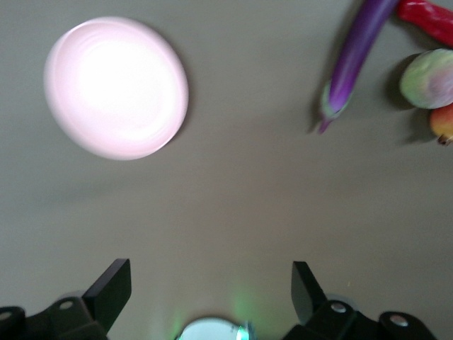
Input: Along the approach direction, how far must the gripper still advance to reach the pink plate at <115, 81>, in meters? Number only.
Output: 0.260
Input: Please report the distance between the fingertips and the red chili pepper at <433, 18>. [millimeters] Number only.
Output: 443
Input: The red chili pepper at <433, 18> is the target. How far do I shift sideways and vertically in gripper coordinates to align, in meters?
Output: 0.285 to the right, 0.252 up
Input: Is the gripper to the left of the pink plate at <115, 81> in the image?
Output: Nope
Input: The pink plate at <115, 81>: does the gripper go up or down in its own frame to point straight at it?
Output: up
